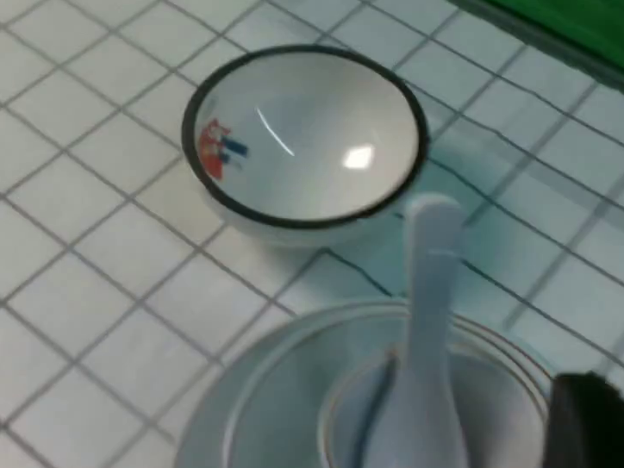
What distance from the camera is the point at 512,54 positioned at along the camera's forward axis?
454 millimetres

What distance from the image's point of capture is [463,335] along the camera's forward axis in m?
0.31

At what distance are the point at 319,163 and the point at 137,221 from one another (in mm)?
94

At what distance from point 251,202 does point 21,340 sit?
0.388 feet

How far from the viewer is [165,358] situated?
350 mm

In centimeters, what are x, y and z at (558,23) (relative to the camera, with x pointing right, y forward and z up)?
(14.5, 45.5, 12.4)

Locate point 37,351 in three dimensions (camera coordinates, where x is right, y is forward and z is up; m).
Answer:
(-0.121, 0.352, -0.052)

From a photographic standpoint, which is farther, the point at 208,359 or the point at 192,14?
the point at 192,14

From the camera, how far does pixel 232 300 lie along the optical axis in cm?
36.6

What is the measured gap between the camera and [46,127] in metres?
0.42

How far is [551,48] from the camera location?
458 mm

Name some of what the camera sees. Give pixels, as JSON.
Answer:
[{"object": "spoon", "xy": [427, 315]}]

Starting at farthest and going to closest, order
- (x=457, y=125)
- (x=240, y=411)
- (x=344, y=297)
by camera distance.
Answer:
(x=457, y=125)
(x=344, y=297)
(x=240, y=411)

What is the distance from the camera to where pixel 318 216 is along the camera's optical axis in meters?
0.36

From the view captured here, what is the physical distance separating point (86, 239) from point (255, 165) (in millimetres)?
88

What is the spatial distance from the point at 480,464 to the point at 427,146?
13.9cm

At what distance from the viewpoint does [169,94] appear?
16.96 inches

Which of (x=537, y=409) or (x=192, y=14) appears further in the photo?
(x=192, y=14)
